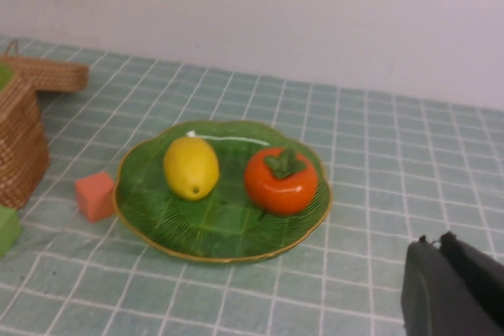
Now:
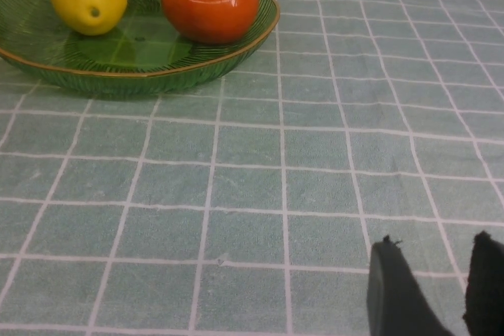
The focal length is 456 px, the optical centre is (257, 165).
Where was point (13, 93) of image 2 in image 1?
[132, 253]
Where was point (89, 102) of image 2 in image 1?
[184, 267]
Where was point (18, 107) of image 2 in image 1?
[135, 268]
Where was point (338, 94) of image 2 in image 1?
[370, 276]
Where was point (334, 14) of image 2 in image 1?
[378, 187]
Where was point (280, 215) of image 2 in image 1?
out of view
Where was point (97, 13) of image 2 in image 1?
[197, 191]
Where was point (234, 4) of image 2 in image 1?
[298, 192]
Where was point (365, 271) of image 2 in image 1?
out of view
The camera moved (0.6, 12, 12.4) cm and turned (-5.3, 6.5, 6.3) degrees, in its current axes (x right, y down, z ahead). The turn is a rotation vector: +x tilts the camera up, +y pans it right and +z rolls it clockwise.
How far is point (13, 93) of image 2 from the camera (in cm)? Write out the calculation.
In image 1: (132, 253)
Lens distortion: small
With the camera's turn undone = (132, 253) rotated by (5.3, -6.5, -6.3) degrees = (85, 229)
Parallax in y = 229 − 93 = 136 px
Pixels from centre = 229 − 165 = 64 px
Depth = (focal length × move down − pixels from centre × move ahead) ÷ parallax = (456 × 12 − 64 × 12.4) ÷ 136 = (5472 − 793.6) ÷ 136 = 4678.4 ÷ 136 = 34.4 cm
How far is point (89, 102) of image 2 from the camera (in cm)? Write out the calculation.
In image 1: (184, 267)
Lens distortion: small
With the camera's turn undone = (184, 267) rotated by (5.3, -6.5, -6.3) degrees = (141, 236)
Parallax in y = 236 − 102 = 134 px
Pixels from centre = 236 − 165 = 71 px
Depth = (focal length × move down − pixels from centre × move ahead) ÷ parallax = (456 × 12 − 71 × 12.4) ÷ 134 = (5472 − 880.4) ÷ 134 = 4591.6 ÷ 134 = 34.3 cm
